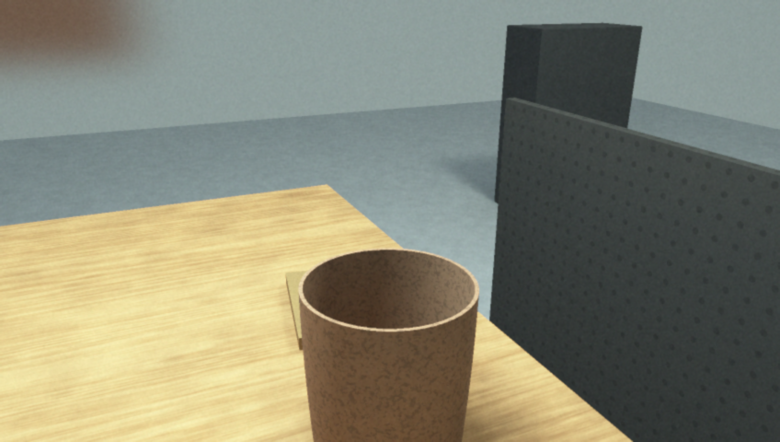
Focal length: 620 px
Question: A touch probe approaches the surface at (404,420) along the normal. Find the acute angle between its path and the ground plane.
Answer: approximately 3 degrees

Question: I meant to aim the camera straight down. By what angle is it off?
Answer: approximately 69 degrees

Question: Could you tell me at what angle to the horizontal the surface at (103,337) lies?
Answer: approximately 0 degrees

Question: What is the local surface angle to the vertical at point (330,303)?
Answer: approximately 2 degrees

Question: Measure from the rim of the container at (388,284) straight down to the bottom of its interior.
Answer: approximately 115 mm

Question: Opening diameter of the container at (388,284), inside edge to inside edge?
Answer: approximately 116 mm

